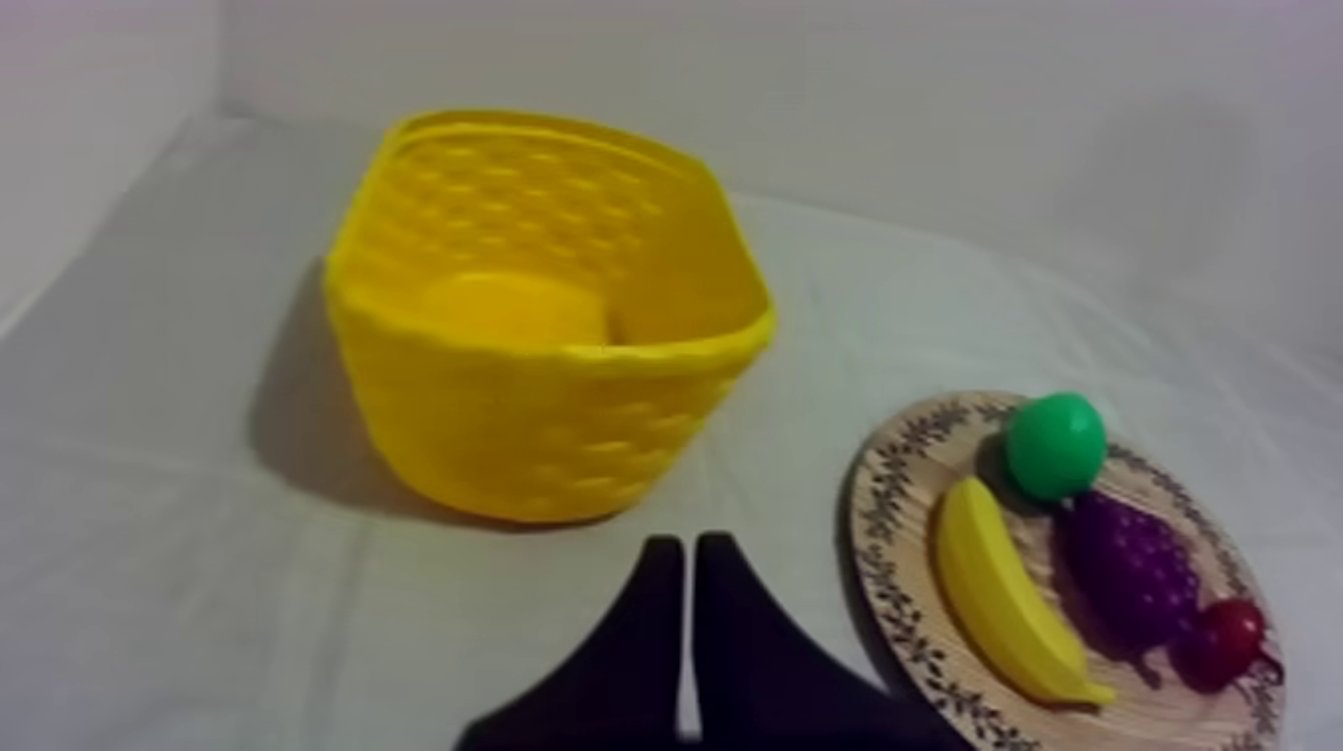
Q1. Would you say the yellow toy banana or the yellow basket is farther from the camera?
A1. The yellow basket is more distant.

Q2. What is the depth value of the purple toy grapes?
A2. Estimated at 35.5 centimeters.

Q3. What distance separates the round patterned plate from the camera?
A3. Close to 43.6 centimeters.

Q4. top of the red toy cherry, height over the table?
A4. Its top is 4.9 centimeters up.

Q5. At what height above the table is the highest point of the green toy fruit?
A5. It reaches 6.4 centimeters.

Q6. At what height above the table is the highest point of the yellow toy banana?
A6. It reaches 3.8 centimeters.

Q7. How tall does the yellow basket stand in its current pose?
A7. I'd say 11.4 centimeters.

